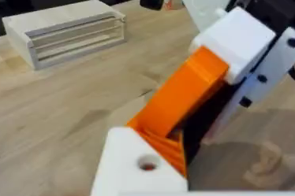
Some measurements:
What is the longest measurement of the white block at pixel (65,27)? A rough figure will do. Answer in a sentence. I make the white block at pixel (65,27) about 20cm.
